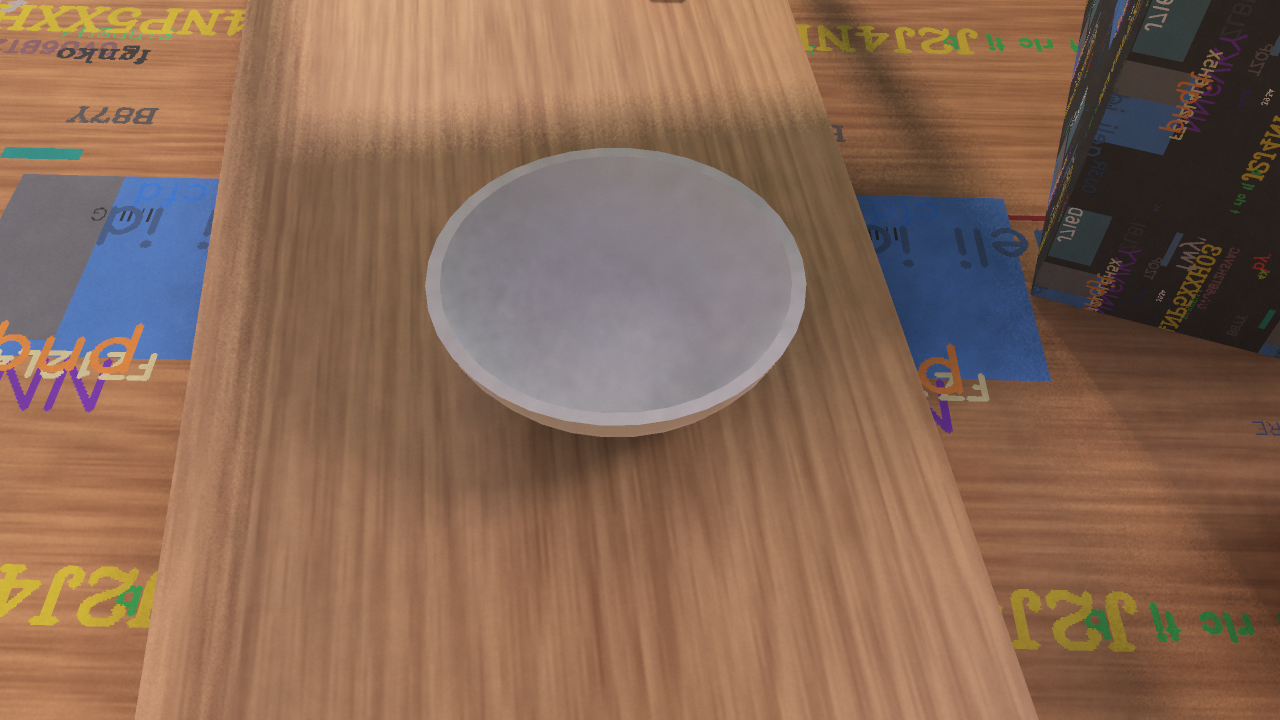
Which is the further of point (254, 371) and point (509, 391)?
point (254, 371)

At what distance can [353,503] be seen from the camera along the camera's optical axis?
0.237 metres

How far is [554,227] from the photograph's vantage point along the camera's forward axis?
0.273 m

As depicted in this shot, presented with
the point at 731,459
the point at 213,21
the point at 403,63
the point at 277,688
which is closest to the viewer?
the point at 277,688

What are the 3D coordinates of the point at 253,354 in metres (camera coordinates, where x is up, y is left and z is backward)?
(0.001, 0.087, -0.261)

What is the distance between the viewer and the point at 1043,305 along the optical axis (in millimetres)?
292

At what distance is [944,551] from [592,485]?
7.2cm

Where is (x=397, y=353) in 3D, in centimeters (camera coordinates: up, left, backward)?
(0.1, 5.5, -26.2)

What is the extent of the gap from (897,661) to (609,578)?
5.7 cm

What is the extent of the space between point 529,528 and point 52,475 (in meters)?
0.109

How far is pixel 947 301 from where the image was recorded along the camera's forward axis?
0.959 ft

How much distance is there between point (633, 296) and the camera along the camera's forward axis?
26.9 cm

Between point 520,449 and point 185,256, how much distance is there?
114 millimetres

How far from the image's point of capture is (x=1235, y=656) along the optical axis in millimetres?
233

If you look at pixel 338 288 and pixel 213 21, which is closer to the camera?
pixel 338 288

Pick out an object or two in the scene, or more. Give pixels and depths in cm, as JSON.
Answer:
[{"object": "bowl", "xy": [615, 290], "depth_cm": 27.0}]

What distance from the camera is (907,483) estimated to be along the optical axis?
0.795ft

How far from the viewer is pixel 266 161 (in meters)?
0.302
